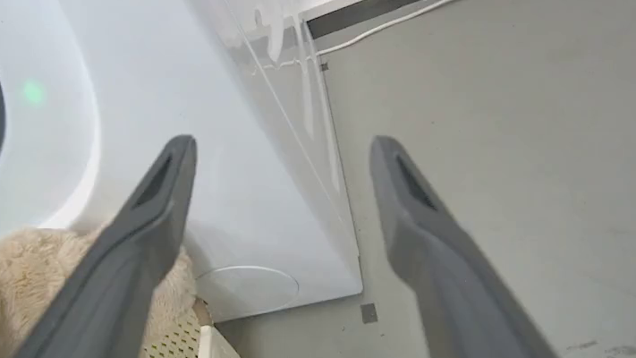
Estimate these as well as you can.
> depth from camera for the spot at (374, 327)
about 50.1 centimetres
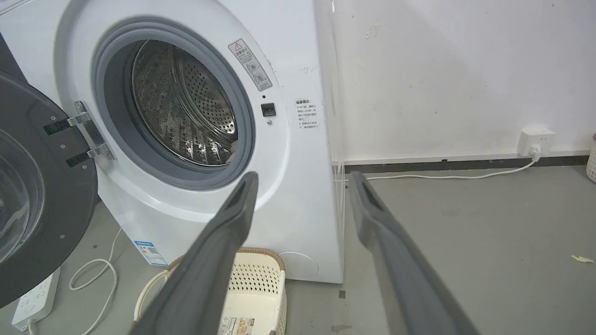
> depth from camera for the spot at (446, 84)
about 75.8 centimetres
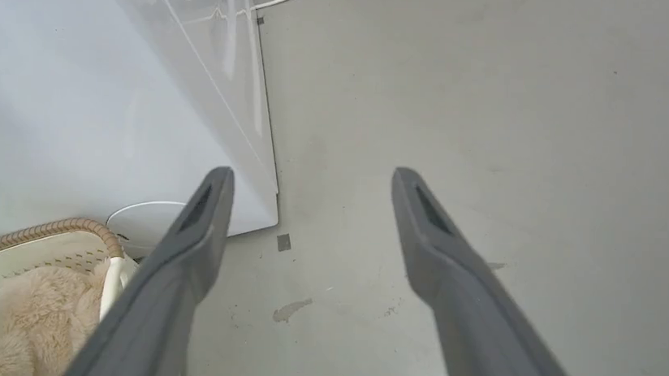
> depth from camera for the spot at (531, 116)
about 51.5 centimetres
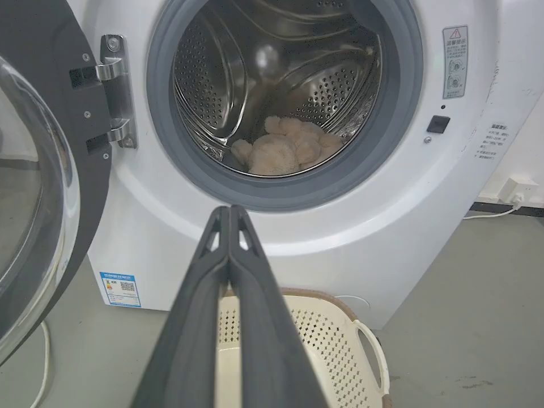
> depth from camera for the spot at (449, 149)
about 39.7 centimetres
